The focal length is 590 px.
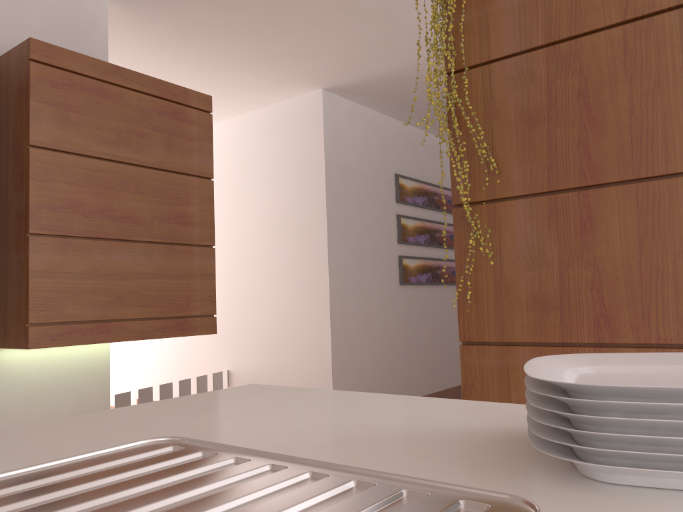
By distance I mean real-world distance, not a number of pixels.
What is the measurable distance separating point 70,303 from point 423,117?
356 cm

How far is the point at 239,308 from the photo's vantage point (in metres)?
4.77

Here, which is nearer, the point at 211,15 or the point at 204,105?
the point at 204,105

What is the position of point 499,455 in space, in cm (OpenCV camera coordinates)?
(13, 16, 49)

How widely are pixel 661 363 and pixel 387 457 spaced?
0.27 meters

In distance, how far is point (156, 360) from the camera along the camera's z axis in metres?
5.42

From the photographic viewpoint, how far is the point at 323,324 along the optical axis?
4.24 m

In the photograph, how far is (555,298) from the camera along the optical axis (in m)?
1.55

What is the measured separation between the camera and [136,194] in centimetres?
261

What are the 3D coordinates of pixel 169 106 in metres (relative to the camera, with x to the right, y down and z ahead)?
(-0.81, -0.70, 2.78)

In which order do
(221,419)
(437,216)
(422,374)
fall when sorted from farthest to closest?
(437,216) > (422,374) > (221,419)

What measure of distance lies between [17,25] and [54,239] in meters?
1.06

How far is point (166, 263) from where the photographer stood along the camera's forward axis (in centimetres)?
270

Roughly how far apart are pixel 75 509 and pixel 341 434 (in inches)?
10.1

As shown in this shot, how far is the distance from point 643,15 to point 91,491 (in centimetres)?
157

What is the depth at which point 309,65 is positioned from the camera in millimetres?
3902

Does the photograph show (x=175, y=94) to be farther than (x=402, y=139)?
No

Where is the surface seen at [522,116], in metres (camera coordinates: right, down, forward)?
(0.50, -0.38, 1.62)

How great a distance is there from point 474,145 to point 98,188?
159cm

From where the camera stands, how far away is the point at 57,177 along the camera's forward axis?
7.64 feet

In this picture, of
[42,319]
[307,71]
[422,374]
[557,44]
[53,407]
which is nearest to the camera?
[557,44]

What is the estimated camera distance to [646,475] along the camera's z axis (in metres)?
0.39

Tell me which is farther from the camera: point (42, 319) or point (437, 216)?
point (437, 216)
